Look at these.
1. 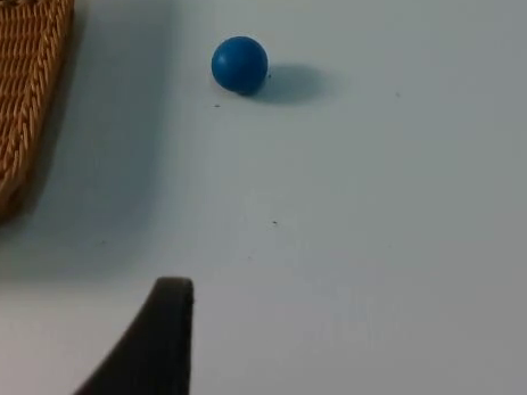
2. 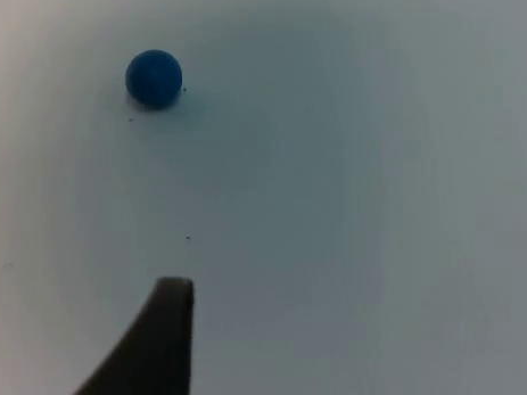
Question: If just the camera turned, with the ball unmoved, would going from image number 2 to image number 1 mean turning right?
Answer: no

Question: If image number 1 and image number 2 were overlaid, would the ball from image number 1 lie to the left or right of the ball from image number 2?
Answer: right

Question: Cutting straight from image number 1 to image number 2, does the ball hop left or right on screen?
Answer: left

